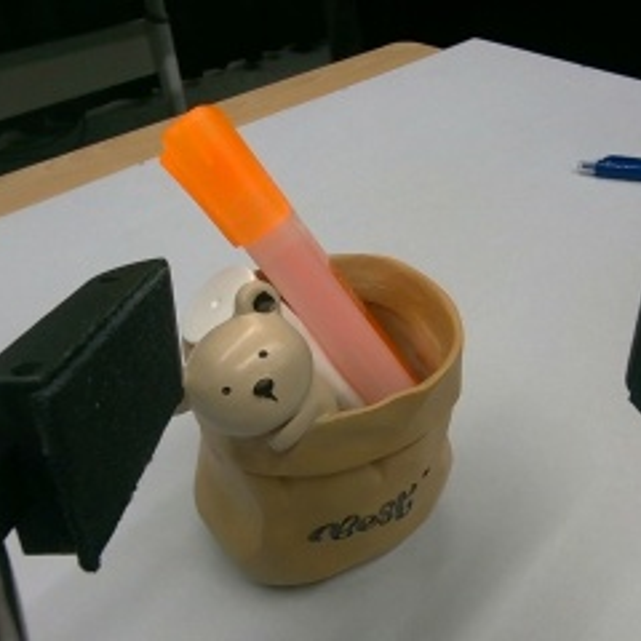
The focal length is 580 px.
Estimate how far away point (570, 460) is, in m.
0.221
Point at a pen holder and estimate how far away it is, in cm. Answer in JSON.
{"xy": [311, 508], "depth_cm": 15.6}
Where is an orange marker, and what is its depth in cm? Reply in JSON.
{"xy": [206, 158], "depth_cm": 14.6}
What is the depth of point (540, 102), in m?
0.483
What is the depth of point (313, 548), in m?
0.168
